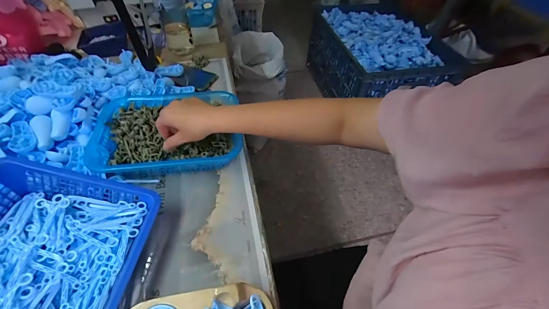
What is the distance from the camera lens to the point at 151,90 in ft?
1.817

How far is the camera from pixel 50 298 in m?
0.304

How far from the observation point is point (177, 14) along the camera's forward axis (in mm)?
710

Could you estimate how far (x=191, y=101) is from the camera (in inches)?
16.25

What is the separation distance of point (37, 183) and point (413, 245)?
493 millimetres

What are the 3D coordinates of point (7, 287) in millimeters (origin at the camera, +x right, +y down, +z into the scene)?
(-304, 151, 280)

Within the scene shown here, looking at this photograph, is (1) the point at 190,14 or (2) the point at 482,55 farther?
(2) the point at 482,55

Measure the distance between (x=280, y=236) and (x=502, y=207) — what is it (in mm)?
976

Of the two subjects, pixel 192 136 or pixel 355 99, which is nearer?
pixel 355 99

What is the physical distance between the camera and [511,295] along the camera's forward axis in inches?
6.45

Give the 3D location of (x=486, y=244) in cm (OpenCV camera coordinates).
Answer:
(16.0, 6.8, 18.5)

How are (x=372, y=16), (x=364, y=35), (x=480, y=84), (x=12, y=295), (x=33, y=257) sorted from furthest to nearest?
(x=372, y=16), (x=364, y=35), (x=33, y=257), (x=12, y=295), (x=480, y=84)

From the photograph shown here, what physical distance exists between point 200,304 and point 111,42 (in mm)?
746

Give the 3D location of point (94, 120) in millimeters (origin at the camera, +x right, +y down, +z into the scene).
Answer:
(-342, -65, 466)

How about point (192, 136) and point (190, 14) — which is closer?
point (192, 136)

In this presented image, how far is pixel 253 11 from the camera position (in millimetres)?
1791

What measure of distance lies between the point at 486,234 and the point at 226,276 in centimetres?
30.5

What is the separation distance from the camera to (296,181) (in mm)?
1268

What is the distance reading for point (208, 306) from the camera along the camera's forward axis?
11.18 inches

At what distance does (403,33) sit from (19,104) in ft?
5.601

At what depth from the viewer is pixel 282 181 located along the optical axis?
125.8 centimetres

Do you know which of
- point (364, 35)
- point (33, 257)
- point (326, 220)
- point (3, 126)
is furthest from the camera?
point (364, 35)

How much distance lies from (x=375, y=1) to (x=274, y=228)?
1.803 metres
